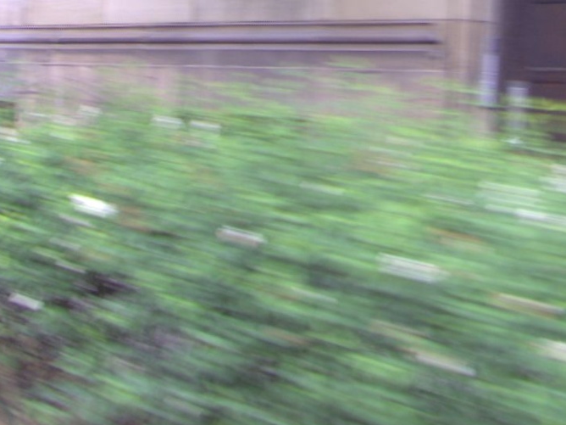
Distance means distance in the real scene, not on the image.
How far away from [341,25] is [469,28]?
87cm

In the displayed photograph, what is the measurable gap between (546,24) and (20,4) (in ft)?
14.9

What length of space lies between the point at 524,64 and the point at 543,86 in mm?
176

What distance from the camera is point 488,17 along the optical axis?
196 inches

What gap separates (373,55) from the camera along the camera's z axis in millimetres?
5153

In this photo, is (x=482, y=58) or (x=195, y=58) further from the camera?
(x=195, y=58)

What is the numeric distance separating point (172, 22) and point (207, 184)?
4245 millimetres

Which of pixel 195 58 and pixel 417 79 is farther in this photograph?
pixel 195 58

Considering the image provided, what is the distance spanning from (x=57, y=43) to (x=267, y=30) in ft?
6.84

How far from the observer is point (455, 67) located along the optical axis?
496 centimetres

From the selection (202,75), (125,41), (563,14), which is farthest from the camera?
(125,41)

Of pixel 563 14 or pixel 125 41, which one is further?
pixel 125 41

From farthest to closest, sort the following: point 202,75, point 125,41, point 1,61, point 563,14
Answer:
1. point 1,61
2. point 125,41
3. point 202,75
4. point 563,14

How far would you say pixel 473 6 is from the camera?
4952 millimetres

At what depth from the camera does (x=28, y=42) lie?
7.11m

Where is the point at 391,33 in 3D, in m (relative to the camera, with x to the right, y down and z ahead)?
(0.69, -1.09, 5.18)

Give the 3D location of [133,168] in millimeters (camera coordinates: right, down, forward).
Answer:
(-417, -123, 2396)

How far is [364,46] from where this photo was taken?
5244 millimetres

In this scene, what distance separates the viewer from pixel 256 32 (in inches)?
228

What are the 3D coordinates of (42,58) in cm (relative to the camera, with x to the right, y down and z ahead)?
(-196, -122, 695)

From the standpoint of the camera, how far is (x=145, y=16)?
21.0 feet

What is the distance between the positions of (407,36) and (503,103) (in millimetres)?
732

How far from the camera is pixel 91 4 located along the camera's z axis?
6732 millimetres
